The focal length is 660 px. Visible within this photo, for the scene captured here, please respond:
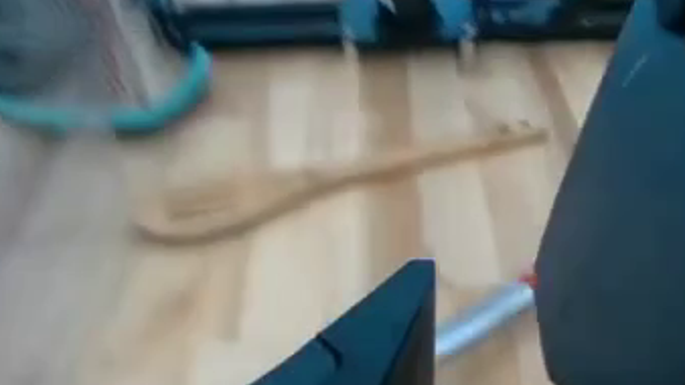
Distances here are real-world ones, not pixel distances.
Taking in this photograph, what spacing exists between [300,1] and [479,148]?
0.271 metres

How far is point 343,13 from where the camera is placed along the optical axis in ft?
2.037

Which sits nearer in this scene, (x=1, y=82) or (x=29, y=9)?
(x=29, y=9)

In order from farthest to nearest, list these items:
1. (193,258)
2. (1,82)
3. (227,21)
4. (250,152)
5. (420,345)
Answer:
(227,21), (1,82), (250,152), (193,258), (420,345)

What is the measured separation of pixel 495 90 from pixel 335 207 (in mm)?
191

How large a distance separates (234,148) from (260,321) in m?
0.166

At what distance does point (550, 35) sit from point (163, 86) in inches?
13.60

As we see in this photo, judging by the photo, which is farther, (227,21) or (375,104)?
(227,21)

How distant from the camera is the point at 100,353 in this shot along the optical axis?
1.245ft

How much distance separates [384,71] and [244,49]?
135mm

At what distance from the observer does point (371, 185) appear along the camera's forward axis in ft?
1.527

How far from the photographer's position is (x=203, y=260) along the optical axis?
42.5 cm

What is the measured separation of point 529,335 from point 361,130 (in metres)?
0.222

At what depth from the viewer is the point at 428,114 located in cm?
52.6

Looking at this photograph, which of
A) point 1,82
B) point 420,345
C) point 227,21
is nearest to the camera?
point 420,345

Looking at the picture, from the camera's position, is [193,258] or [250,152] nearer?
[193,258]

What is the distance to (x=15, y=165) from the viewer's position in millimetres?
513

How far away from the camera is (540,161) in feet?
1.542

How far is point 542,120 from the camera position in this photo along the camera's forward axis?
0.507 meters

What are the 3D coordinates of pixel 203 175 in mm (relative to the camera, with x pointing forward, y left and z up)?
(488, 95, 13)

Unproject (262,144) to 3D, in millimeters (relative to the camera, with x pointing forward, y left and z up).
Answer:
(510, 57, 36)

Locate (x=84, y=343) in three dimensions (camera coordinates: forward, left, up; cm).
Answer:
(38.5, 13.7, -8.1)

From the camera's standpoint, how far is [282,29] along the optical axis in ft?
2.033
